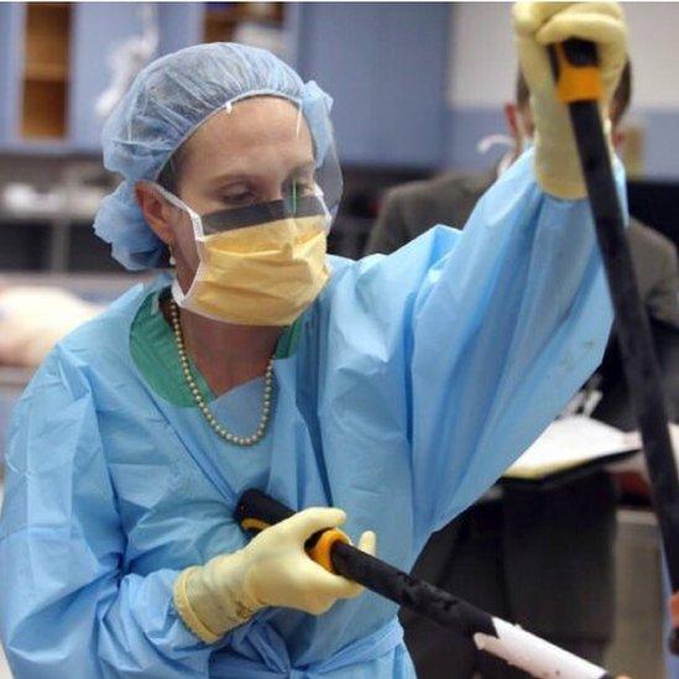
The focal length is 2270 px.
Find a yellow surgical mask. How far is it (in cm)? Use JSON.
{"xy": [257, 261], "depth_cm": 243.1}
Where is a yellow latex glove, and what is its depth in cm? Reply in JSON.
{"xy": [265, 576], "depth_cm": 226.0}
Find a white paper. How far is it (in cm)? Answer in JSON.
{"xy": [572, 447], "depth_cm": 332.9}
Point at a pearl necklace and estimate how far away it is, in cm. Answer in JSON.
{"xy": [202, 400], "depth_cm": 246.7}
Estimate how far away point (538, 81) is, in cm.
204.3
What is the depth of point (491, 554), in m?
3.396
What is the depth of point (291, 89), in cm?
247.4
